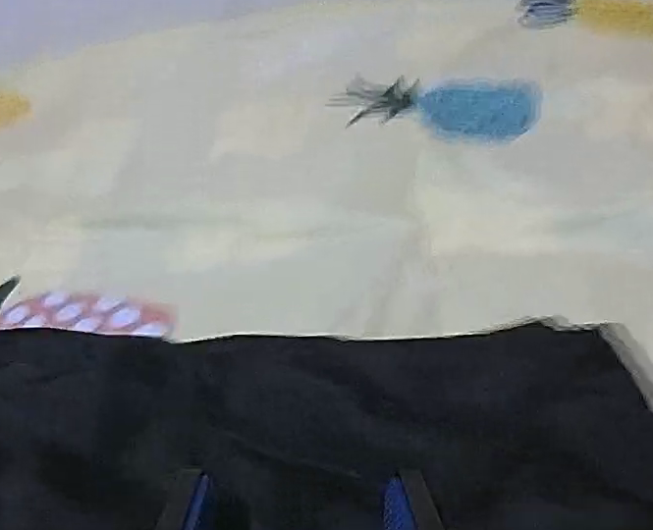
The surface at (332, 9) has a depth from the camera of 651 mm.
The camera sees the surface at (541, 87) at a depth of 496 mm.
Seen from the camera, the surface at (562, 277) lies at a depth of 316 mm.
